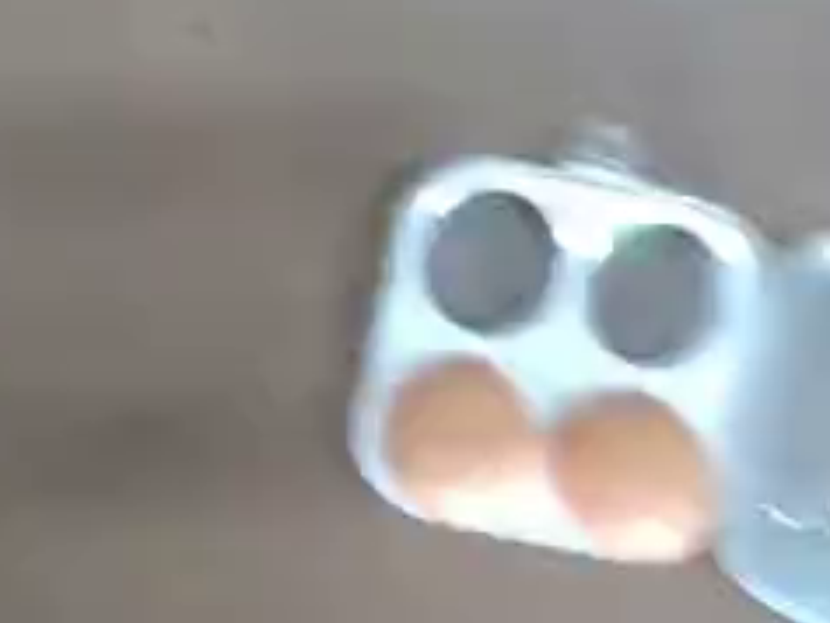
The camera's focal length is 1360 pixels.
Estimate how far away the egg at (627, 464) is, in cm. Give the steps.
Real size ≈ 4.8 cm
Endpoints: (595, 400), (675, 559)
Size in the image = √((675 − 595)² + (559 − 400)²) = 178 px
Distance = focal length × real size ÷ size in the image = 1360 × 4.8 ÷ 178 = 36.7 cm
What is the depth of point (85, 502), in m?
0.411
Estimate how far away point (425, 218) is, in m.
0.369
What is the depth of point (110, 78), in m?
0.393
